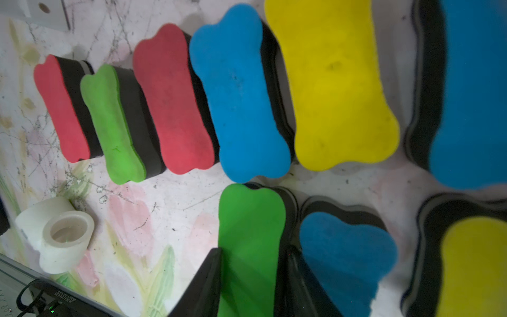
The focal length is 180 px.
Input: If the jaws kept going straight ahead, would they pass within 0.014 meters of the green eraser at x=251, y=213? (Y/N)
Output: N
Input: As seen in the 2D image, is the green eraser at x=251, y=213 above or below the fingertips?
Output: above
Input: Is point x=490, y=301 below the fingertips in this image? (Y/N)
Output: Y
